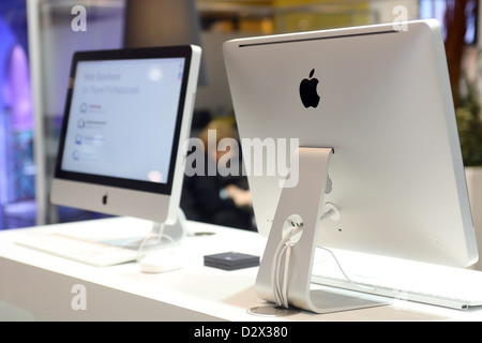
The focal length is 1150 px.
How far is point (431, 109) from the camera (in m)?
2.064
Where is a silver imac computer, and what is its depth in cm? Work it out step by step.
Location: (127, 131)
Opposite edges: (104, 212), (151, 47)
Span in pixels = √((151 − 104)² + (212 − 47)²) = 172 px
Real span ≈ 40.7 cm
Distance from the camera = focal length × real span ÷ span in pixels = 1150 × 40.7 ÷ 172 = 272.1 cm
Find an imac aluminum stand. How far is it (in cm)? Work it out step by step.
Location: (300, 243)
Opposite edges: (298, 308), (304, 149)
Span in pixels = √((304 − 298)² + (308 − 149)²) = 159 px
Real span ≈ 30.4 cm
Distance from the camera = focal length × real span ÷ span in pixels = 1150 × 30.4 ÷ 159 = 219.9 cm
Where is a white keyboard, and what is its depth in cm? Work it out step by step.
Location: (78, 249)
Opposite edges: (17, 239), (135, 259)
Span in pixels = √((135 − 17)² + (259 − 239)²) = 120 px
Real span ≈ 27.9 cm
Distance from the camera = focal length × real span ÷ span in pixels = 1150 × 27.9 ÷ 120 = 267.4 cm
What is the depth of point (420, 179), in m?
2.128
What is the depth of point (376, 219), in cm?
222.2
